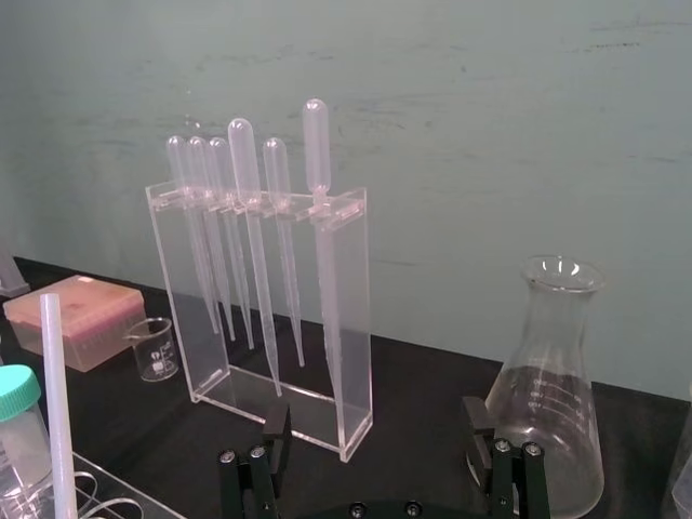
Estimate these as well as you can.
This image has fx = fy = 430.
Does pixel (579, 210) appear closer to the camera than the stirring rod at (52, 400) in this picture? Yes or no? no
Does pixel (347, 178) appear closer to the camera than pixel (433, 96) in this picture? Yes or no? no
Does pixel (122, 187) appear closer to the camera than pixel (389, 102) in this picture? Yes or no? no
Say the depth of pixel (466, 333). 70.4 cm
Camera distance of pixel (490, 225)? 62.0 cm
